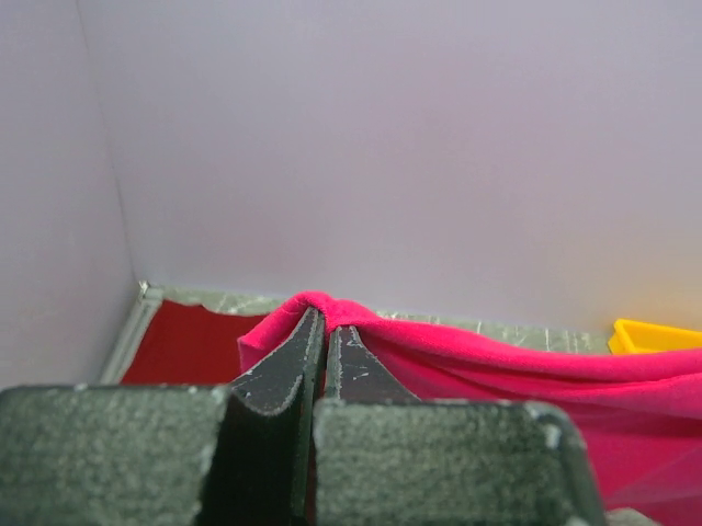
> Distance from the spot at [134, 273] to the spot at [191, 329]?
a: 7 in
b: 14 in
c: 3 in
a: 7 in
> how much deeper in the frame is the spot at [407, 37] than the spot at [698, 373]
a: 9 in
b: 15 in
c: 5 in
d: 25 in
b: 15 in
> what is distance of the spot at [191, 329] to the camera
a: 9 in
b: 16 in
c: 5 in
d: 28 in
d: 28 in
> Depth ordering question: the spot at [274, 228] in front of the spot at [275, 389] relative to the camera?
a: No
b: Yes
a: No
